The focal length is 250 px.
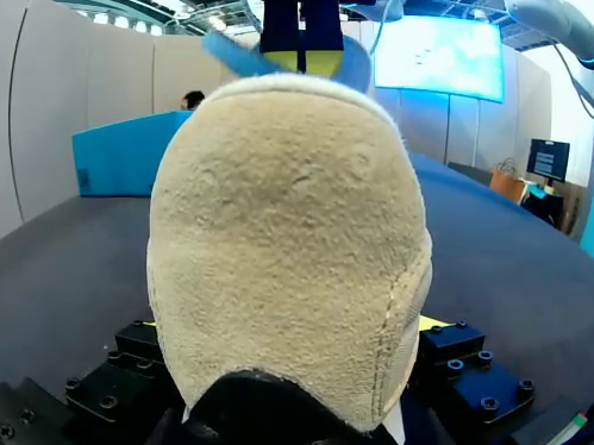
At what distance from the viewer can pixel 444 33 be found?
124.1cm

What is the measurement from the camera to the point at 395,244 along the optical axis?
0.046 meters

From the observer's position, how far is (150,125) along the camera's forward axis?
1.104 feet

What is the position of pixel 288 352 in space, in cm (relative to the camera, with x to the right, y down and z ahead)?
(-0.2, 2.4, 4.2)

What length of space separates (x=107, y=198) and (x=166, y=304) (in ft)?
1.606

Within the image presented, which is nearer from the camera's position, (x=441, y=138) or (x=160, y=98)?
(x=441, y=138)

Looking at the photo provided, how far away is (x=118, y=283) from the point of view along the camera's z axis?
0.554ft

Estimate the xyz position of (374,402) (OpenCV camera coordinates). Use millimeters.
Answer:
(18, 42, 46)

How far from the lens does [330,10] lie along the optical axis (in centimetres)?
10.1

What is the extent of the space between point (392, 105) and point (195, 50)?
207.1 cm

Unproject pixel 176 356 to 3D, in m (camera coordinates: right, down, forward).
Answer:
(-0.028, 0.031, 0.048)

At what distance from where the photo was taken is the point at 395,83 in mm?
1644

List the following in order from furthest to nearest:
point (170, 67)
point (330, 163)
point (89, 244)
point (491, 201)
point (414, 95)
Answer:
1. point (170, 67)
2. point (414, 95)
3. point (491, 201)
4. point (89, 244)
5. point (330, 163)

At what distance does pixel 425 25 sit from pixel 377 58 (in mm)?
517

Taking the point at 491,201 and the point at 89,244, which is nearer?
the point at 89,244

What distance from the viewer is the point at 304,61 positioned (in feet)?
0.351

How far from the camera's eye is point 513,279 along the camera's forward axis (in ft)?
0.548

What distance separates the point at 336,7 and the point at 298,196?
0.428 feet

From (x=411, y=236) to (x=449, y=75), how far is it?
2.029m

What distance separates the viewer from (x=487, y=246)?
0.228m

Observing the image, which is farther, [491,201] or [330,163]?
[491,201]

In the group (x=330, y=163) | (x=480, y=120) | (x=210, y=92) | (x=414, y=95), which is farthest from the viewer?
(x=210, y=92)

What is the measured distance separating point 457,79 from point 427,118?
19.18 inches
